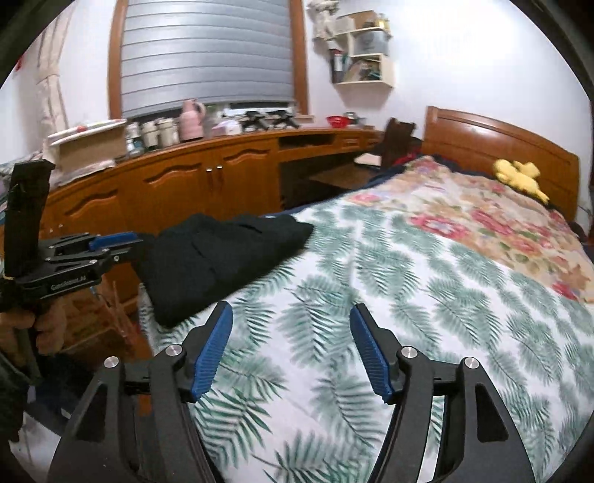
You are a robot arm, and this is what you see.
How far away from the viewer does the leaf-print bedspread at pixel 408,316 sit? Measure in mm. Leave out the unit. 336
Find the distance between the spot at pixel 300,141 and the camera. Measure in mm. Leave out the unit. 1338
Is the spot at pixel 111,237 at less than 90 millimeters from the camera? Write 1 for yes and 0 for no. 0
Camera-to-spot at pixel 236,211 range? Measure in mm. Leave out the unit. 1151
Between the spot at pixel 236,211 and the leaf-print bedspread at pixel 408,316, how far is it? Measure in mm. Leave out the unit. 991
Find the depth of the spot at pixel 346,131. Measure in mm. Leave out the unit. 1498
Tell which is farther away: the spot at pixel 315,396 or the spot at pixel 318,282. spot at pixel 318,282
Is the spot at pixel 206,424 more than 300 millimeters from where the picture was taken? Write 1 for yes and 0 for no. 0
